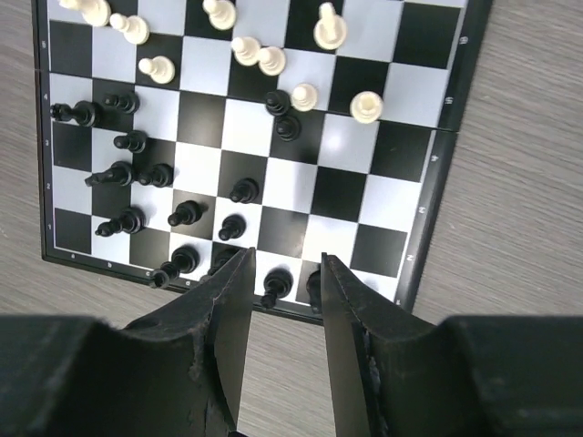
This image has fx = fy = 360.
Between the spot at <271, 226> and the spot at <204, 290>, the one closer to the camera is the spot at <204, 290>.
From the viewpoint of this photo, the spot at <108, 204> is 253 mm away.
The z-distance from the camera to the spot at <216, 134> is 227 mm.
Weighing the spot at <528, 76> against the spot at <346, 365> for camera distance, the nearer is the spot at <346, 365>.
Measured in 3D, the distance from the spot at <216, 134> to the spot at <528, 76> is 189 mm.
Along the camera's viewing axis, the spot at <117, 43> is 225 mm out.
